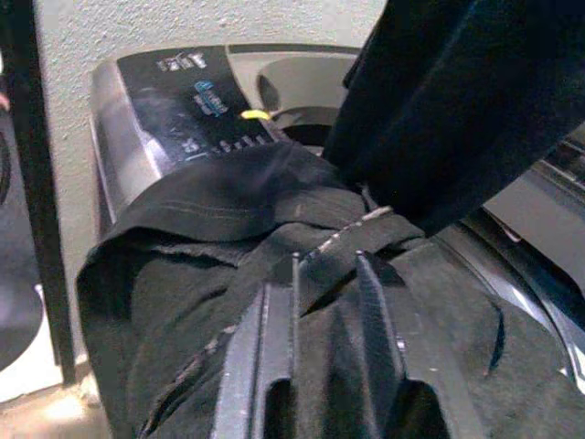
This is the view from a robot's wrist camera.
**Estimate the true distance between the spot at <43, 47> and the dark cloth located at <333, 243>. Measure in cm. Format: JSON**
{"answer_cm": 38.2}

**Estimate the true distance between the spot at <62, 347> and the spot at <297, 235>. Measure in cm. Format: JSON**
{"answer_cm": 63.1}

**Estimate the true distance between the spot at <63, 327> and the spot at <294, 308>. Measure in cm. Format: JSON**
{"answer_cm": 63.7}

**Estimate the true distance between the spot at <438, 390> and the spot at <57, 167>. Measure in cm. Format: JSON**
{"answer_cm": 48.7}

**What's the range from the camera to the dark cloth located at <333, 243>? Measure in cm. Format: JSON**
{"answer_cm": 13.4}

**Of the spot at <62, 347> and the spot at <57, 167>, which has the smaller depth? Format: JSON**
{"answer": "spot at <57, 167>"}

